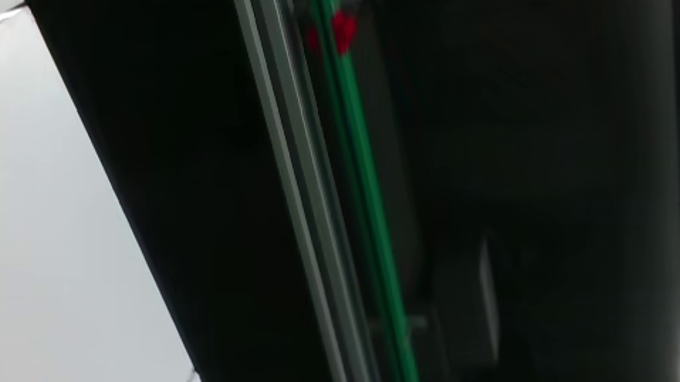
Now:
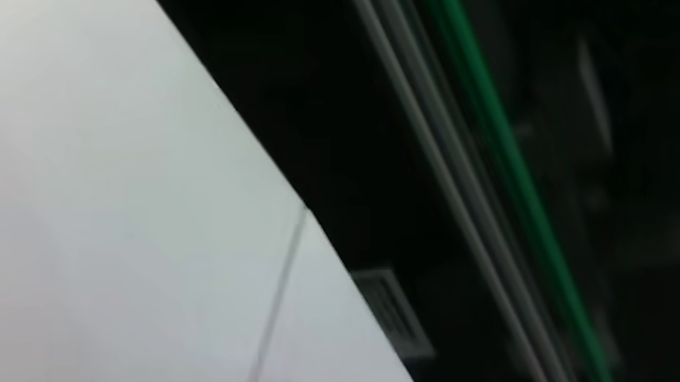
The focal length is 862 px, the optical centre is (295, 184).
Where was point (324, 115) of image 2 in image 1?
[224, 267]
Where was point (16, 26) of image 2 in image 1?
out of view
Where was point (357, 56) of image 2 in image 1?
[268, 214]
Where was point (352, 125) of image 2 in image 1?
[250, 282]
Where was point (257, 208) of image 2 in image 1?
[141, 364]
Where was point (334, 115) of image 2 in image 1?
[234, 269]
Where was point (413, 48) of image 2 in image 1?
[325, 219]
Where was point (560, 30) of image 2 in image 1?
[465, 229]
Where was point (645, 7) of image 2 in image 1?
[546, 225]
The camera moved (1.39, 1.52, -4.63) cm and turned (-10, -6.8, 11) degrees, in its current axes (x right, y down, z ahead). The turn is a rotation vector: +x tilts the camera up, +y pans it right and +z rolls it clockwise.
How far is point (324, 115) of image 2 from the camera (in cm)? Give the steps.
In image 1: (224, 267)
Lens distortion: small
Without the rotation = (224, 267) rotated by (10, 6.8, -11) degrees = (329, 119)
Parallax in x = 329 − 324 = 5 px, too small to triangulate
Depth by eye ≈ 252.8 cm
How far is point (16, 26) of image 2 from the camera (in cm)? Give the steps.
In image 1: out of view, so can't triangulate
Depth by eye ≈ 64.1 cm
